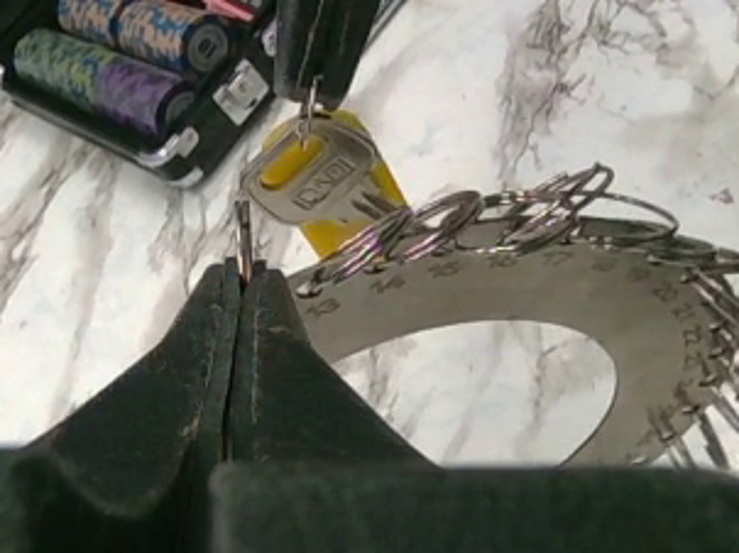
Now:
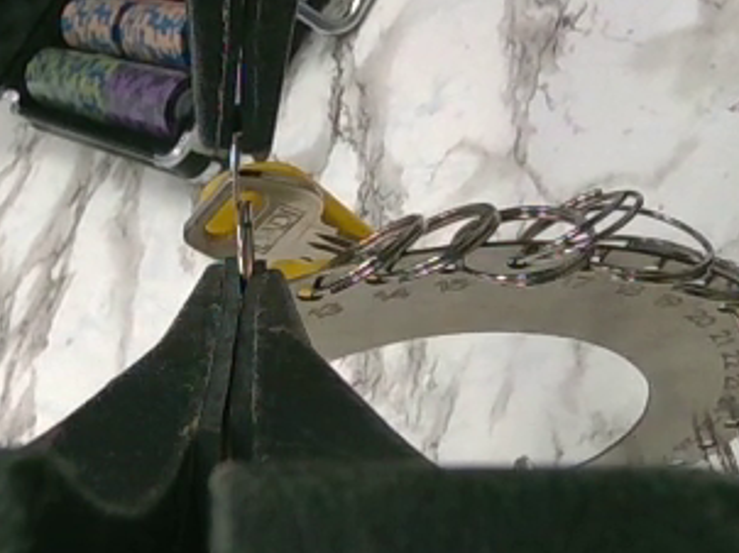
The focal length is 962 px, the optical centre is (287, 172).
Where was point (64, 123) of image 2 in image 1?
[48, 106]
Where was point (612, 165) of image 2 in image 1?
hidden
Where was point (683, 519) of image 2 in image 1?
on the gripper
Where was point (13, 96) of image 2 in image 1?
out of view
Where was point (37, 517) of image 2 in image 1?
on the gripper
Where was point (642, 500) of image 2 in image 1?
on the gripper
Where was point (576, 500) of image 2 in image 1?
on the gripper
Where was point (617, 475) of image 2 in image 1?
on the gripper
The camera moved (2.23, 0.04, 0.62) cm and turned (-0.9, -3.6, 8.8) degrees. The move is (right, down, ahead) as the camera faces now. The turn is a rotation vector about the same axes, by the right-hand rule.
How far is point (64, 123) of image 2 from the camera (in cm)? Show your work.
Match in image 1: (48, 106)
Lens distortion: small
Corrected for the turn = (48, 106) rotated by (0.9, 3.6, -8.8) degrees = (103, 124)
Parallax in x = 103 - 64 = 39 px
Pixels from centre = 103 - 287 = -184 px
Depth = (focal length · move right - pixels from centre · move ahead) / parallax = (962 · 2.23 - (-184) · 0.62) / 39 = (2145.26 - (-114.08)) / 39 = 2259.34 / 39 = 57.9 cm
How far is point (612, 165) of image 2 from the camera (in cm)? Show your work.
Match in image 1: hidden, so can't triangulate
Depth ≈ 37.0 cm
